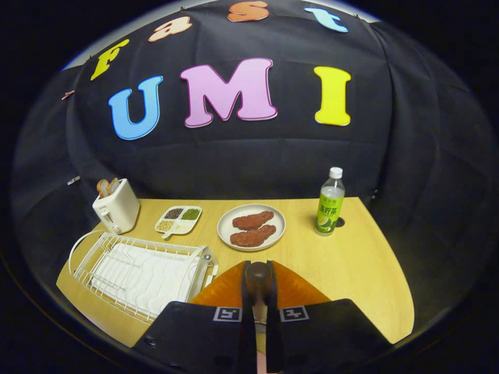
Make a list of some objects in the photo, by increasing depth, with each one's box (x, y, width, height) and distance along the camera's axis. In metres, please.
1. green plastic bottle: [315, 167, 30, 69]; 0.353 m
2. brown steak: [230, 225, 46, 22]; 0.416 m
3. purple letter M: [180, 58, 97, 69]; 0.461 m
4. white round plate: [217, 204, 69, 47]; 0.465 m
5. brown steak: [232, 211, 42, 19]; 0.470 m
6. white divided tray: [154, 206, 48, 29]; 0.479 m
7. yellow letter I: [314, 66, 37, 60]; 0.526 m

